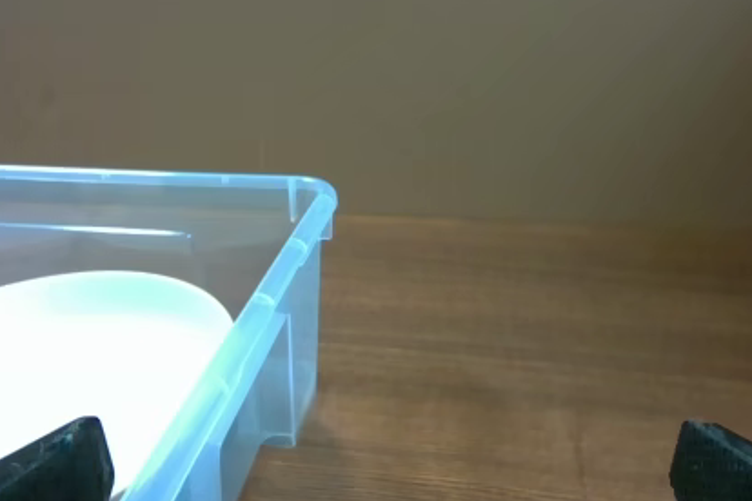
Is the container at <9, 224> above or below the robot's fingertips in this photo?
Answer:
Above
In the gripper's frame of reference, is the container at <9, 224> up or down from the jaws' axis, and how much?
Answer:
0.084 m down
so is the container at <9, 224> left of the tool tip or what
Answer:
Yes
